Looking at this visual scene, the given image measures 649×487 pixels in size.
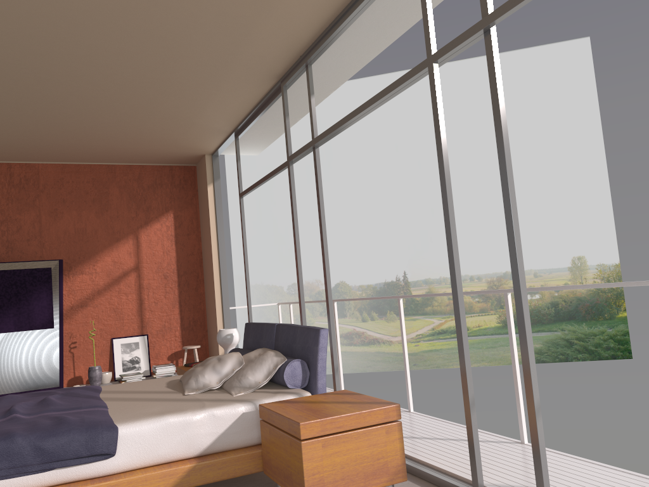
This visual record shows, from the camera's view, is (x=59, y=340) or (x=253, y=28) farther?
(x=59, y=340)

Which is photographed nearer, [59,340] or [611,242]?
[59,340]

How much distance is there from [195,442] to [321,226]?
205cm

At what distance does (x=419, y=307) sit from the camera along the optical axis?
76.7 feet

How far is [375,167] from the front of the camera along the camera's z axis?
79.6 feet

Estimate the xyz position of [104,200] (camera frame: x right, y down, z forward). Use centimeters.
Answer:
(-295, -57, 752)

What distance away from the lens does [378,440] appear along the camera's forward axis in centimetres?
282

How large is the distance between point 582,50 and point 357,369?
15.9 m

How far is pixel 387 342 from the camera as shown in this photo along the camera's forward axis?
23649 millimetres

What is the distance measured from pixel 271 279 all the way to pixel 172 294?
17431 mm

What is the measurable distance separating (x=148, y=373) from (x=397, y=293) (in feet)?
56.3

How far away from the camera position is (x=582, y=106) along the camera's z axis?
2227cm

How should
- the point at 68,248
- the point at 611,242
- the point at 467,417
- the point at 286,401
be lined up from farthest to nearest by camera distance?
the point at 611,242 → the point at 68,248 → the point at 286,401 → the point at 467,417

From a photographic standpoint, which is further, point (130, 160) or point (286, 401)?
point (130, 160)

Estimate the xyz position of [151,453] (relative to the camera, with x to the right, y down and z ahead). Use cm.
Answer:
(-94, 114, 304)

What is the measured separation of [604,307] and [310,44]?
67.8ft

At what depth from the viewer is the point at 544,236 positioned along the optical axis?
22.3m

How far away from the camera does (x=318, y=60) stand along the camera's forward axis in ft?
15.9

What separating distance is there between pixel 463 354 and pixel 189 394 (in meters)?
1.86

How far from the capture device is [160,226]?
7.78 meters

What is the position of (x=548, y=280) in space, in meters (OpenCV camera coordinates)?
(8.84, 1.46, 22.18)

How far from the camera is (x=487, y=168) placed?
23.1 m

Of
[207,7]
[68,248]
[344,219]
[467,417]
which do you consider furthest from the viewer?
[344,219]
